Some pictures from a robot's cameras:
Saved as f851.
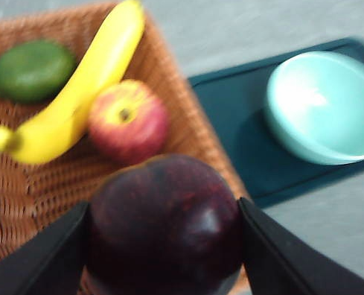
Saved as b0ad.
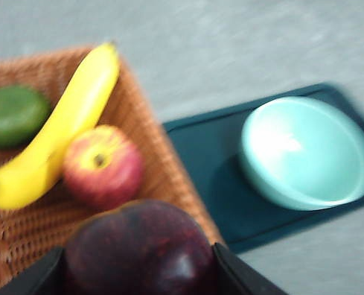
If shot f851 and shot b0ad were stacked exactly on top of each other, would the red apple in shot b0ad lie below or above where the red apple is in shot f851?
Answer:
below
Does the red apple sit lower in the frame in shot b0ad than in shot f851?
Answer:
yes
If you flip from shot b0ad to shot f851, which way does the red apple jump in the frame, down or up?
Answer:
up
